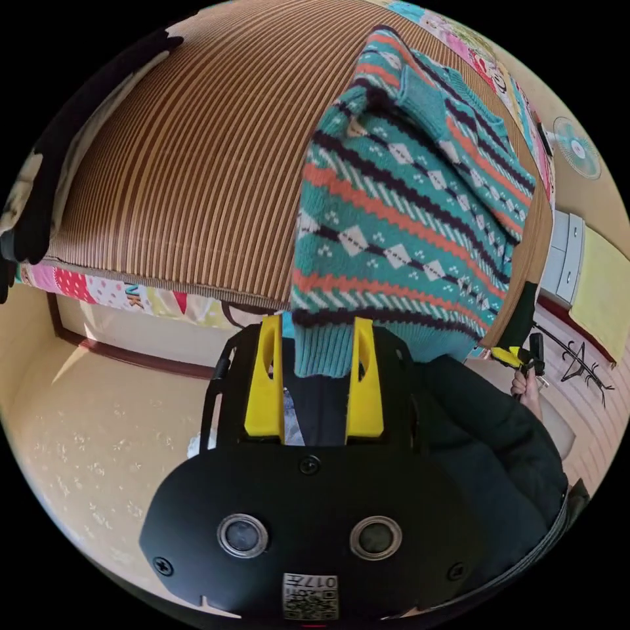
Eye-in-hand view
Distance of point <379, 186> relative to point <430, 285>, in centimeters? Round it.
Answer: Measured in 3D, the distance from point <430, 285> to point <379, 186> is 17 cm.
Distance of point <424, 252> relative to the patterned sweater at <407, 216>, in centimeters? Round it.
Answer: Measured in 3D, the distance from the patterned sweater at <407, 216> to point <424, 252> is 6 cm.
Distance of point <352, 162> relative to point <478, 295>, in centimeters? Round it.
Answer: Measured in 3D, the distance from point <478, 295> to point <352, 162> is 37 cm.
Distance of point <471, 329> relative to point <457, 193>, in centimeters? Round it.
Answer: Measured in 3D, the distance from point <457, 193> to point <471, 329> is 31 cm.
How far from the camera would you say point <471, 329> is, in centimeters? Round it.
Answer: Relative to the camera, point <471, 329> sits at a depth of 36 cm.
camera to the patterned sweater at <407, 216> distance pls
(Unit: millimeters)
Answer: The patterned sweater at <407, 216> is at a depth of 203 mm.
